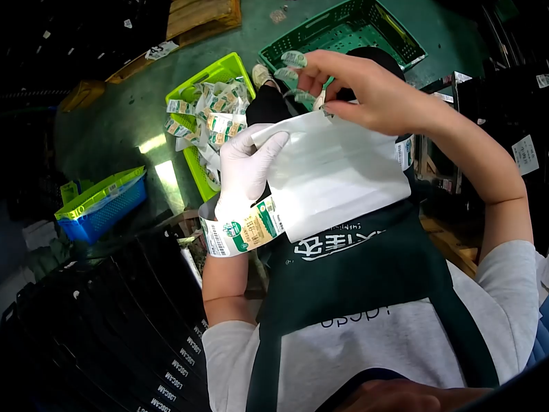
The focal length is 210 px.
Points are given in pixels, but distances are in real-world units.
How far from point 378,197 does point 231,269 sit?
0.254 meters

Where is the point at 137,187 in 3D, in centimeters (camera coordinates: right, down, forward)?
(-82.7, -11.0, 107.4)

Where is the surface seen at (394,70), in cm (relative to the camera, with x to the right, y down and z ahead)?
(21.2, -24.7, 28.0)

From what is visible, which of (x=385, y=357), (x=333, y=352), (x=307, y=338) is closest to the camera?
(x=385, y=357)

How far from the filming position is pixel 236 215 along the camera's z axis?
0.895ft

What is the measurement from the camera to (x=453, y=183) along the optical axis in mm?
497

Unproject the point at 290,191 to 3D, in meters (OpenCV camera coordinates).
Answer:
(0.023, -0.021, 0.302)

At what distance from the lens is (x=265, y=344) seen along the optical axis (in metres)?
0.216

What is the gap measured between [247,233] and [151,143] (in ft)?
3.775

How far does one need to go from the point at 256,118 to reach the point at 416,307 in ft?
1.804

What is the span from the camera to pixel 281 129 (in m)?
0.229

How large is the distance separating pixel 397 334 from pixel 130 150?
156.0 centimetres

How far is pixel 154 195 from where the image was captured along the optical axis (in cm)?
118.7

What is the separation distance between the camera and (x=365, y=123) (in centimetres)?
17.4

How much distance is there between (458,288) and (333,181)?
0.223 meters

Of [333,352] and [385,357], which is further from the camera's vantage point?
[333,352]

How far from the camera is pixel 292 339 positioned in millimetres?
201

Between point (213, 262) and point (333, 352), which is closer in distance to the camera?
point (333, 352)

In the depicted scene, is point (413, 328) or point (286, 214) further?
point (286, 214)

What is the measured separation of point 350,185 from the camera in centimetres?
29.5

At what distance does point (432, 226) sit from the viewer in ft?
2.497

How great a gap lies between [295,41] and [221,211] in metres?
0.868

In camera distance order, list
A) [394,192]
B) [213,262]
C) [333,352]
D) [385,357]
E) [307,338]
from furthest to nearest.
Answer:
1. [213,262]
2. [394,192]
3. [307,338]
4. [333,352]
5. [385,357]
